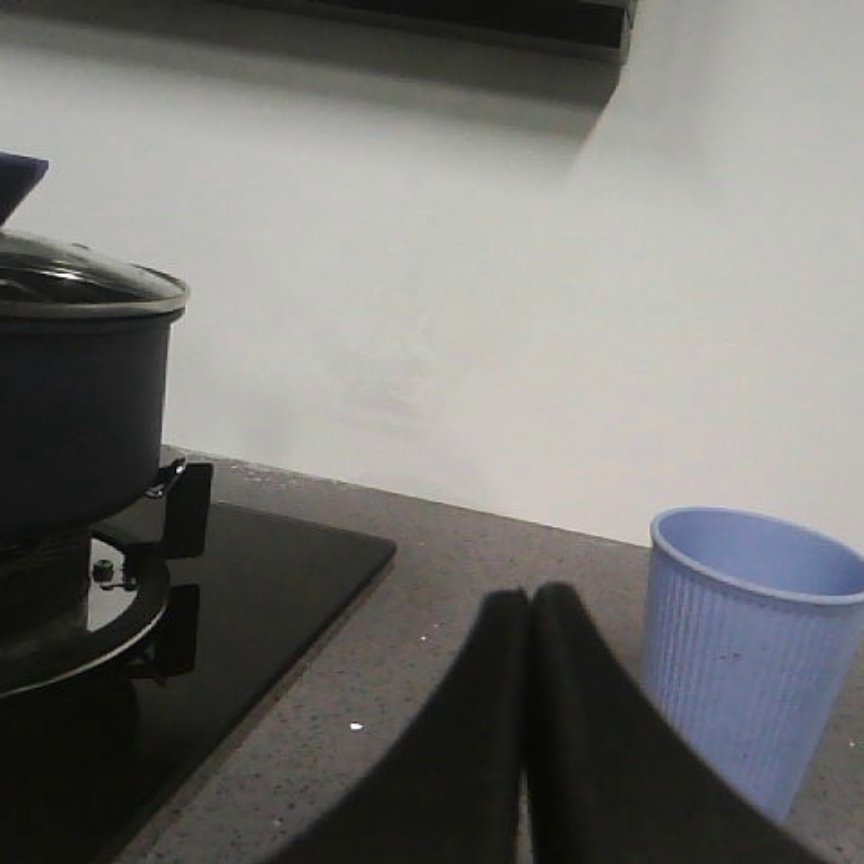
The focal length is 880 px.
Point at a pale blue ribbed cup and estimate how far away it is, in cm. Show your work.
Location: (758, 603)
Edges: (646, 615), (837, 693)
Span in the image = √((837 − 646)² + (693 − 615)²) = 206 px
Real span ≈ 6.8 cm
Depth = focal length × real span ÷ span in the image = 880 × 6.8 ÷ 206 = 29.0 cm
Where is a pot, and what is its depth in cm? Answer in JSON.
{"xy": [62, 324], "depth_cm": 30.8}
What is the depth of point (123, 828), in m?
0.279
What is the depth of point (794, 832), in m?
0.336
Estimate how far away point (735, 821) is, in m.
0.064
